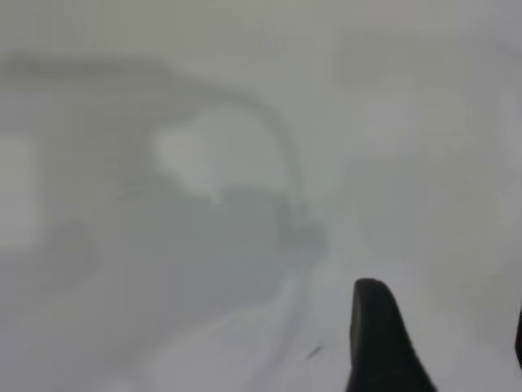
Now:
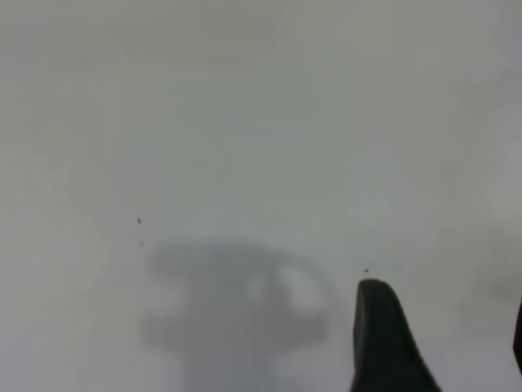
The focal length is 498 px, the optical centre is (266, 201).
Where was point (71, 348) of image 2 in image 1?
out of view
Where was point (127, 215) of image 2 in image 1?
out of view
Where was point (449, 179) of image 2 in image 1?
out of view
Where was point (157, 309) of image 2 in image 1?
out of view
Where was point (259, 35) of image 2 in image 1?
out of view
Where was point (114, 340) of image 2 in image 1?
out of view
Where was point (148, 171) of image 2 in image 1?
out of view
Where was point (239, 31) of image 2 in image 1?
out of view
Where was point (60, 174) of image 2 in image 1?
out of view
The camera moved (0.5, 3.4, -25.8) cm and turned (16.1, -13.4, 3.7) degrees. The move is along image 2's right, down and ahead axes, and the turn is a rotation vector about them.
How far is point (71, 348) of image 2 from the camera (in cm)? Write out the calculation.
Match in image 1: out of view, so can't triangulate
Depth ≈ 40.6 cm
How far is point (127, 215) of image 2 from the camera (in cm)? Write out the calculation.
Match in image 1: out of view, so can't triangulate
Depth ≈ 42.1 cm
